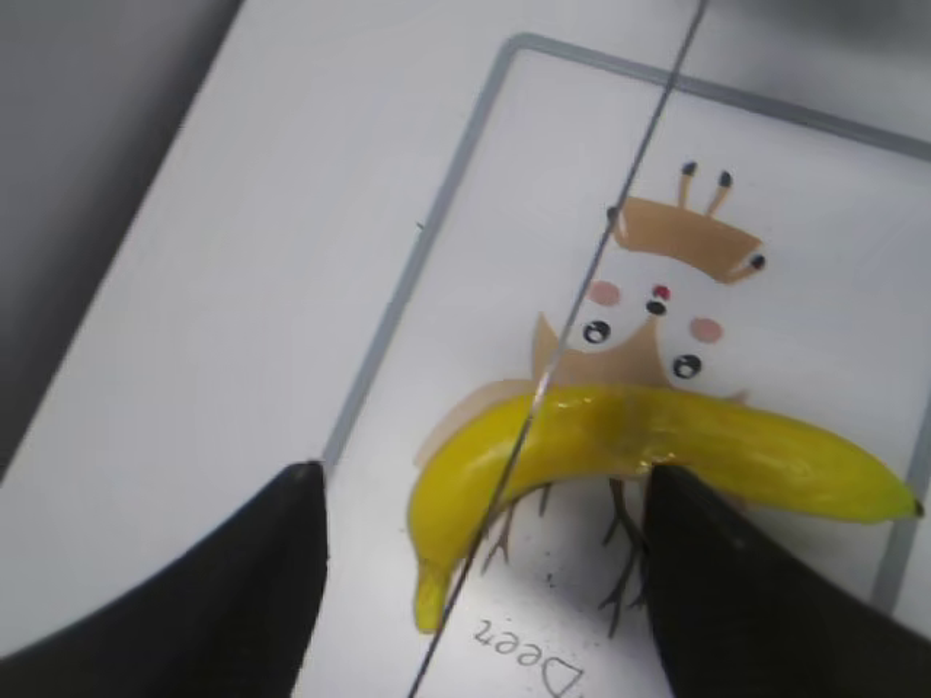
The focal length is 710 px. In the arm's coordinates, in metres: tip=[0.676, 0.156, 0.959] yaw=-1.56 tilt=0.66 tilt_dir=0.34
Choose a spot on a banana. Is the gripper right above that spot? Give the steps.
Banana: at (771, 458)
Where the gripper would land: (581, 521)
Error right in the image ≈ 0.068 m
Error up in the image ≈ 0.022 m
Image right, in the arm's axes = (cos(yaw), sin(yaw)) = (cos(-1.56), sin(-1.56)) = (0.011, -1.000)
Image up, in the arm's axes = (-sin(yaw), cos(yaw)) = (1.000, 0.011)
Move = error right × image right + error up × image up = 0.068 × (0.011, -1.000) + 0.022 × (1.000, 0.011) = (0.023, -0.068) m
New position = tip + move = (0.676, 0.156) + (0.023, -0.068) = (0.699, 0.088) m
Length of the move = √(0.023² + (-0.068)²) = 0.072 m
Lined up (within 0.02 m)? 0.072 ≥ 0.02, so no
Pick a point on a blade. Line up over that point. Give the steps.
Blade: at (544, 381)
Where the gripper would land: (581, 521)
Error right in the image ≈ -0.013 m
Error up in the image ≈ 0.056 m
Image right, in the arm's axes = (cos(yaw), sin(yaw)) = (cos(-1.56), sin(-1.56)) = (0.011, -1.000)
Image up, in the arm's axes = (-sin(yaw), cos(yaw)) = (1.000, 0.011)
Move = error right × image right + error up × image up = -0.013 × (0.011, -1.000) + 0.056 × (1.000, 0.011) = (0.056, 0.014) m
New position = tip + move = (0.676, 0.156) + (0.056, 0.014) = (0.732, 0.170) m
Length of the move = √(0.056² + 0.014²) = 0.058 m
Lined up before moving (within 0.02 m)? 0.058 ≥ 0.02, so no
